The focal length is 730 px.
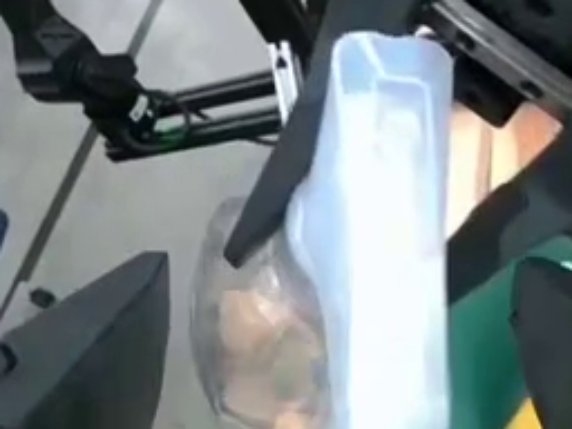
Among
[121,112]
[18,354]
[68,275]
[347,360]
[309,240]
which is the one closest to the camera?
[18,354]

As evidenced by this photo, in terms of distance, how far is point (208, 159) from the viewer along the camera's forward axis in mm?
2219

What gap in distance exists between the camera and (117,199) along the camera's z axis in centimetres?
230.7

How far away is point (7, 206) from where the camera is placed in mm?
2577

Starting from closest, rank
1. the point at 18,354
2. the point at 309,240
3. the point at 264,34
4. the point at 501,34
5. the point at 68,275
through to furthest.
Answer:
1. the point at 18,354
2. the point at 309,240
3. the point at 501,34
4. the point at 264,34
5. the point at 68,275

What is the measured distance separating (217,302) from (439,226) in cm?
6.1

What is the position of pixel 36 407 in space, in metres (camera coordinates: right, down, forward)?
(-0.021, 0.017, 0.063)

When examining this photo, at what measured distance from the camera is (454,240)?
0.512ft

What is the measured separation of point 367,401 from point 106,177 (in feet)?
7.870

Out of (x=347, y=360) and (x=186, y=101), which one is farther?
(x=186, y=101)

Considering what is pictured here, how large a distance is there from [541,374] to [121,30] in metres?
3.061

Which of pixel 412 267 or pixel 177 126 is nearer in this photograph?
pixel 412 267

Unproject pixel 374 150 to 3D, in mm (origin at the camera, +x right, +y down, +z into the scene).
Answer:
(14, -11, 118)

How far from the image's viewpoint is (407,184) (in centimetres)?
11.6

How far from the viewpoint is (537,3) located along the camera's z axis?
158 millimetres

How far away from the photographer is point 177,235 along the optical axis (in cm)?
207.8

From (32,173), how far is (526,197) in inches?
105.18

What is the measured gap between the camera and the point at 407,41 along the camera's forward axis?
5.05 inches

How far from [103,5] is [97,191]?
1.175 metres

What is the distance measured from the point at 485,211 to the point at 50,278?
2.219m

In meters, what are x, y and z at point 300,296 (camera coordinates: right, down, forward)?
(0.003, 0.016, 0.143)

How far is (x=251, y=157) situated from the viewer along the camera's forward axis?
2.118 m

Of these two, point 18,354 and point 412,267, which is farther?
point 412,267
